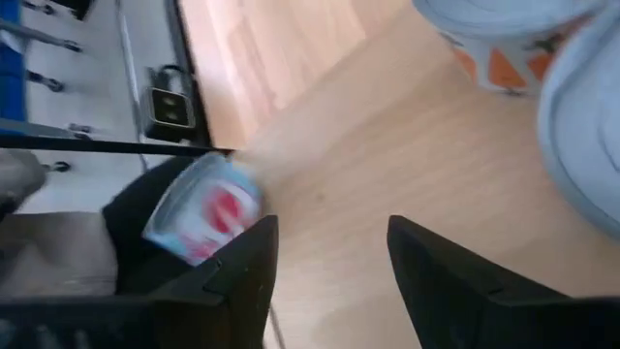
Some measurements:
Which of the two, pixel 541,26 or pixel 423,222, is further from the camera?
Pixel 423,222
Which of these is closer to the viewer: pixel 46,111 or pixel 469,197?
Pixel 469,197
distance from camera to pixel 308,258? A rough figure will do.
7 in
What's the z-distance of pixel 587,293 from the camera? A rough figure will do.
4 in
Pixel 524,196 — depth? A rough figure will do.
5 in
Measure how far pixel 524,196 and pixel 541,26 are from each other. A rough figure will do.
3 in
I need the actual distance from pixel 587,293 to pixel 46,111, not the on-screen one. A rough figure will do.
172 in
